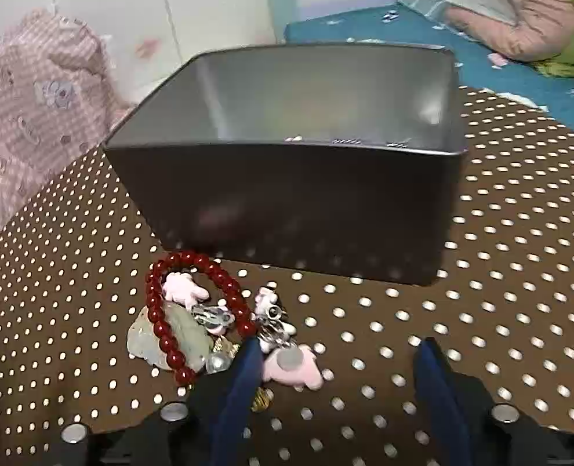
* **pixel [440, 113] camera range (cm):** 17
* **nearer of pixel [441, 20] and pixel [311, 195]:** pixel [311, 195]
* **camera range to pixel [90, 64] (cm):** 87
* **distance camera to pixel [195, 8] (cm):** 111
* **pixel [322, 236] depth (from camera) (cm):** 14
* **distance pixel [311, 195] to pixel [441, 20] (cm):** 139
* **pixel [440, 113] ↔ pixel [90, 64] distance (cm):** 107
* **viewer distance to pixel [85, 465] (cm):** 5
